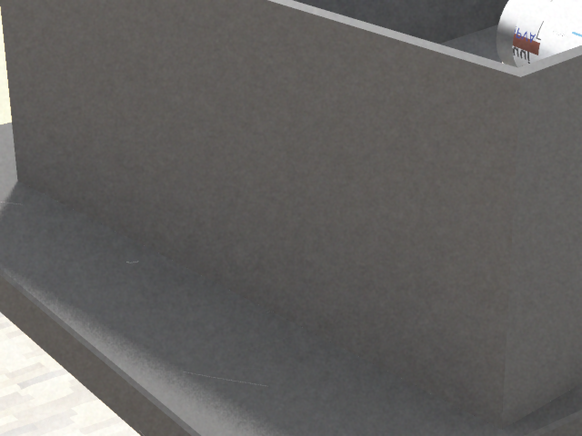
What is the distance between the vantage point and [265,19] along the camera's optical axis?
0.713 meters

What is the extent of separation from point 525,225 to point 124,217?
0.299 m

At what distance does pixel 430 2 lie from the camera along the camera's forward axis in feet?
3.778

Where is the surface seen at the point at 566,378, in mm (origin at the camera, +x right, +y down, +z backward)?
(130, 76, -700)

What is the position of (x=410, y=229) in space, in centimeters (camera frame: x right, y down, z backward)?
(5.5, 0.5, -68.1)

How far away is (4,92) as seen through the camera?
2368 mm

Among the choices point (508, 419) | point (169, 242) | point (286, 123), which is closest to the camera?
point (508, 419)

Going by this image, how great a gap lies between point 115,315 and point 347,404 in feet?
0.490

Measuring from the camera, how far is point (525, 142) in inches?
24.39

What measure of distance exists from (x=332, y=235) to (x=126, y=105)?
6.56 inches

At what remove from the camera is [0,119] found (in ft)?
7.812

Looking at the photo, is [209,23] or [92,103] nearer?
[209,23]

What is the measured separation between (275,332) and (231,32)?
15.5 centimetres

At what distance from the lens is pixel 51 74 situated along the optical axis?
875 mm

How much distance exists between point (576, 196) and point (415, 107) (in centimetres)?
8.2

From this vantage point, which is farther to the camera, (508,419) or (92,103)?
(92,103)

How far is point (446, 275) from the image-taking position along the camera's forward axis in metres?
0.672

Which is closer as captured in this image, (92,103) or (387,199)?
(387,199)

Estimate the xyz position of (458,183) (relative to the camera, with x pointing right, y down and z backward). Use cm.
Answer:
(7.3, -1.5, -64.9)

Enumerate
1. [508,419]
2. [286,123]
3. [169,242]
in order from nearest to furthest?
[508,419] < [286,123] < [169,242]

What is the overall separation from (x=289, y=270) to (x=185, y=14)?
14.2 centimetres

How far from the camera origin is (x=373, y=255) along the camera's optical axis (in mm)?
706

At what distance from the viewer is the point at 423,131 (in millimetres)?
655
